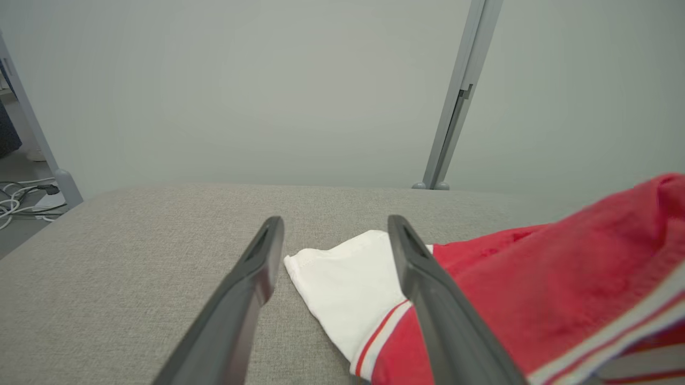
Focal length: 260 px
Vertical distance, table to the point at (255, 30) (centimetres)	21.7
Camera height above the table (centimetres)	18.6
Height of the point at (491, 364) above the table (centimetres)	13.3
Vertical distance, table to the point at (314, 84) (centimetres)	11.9
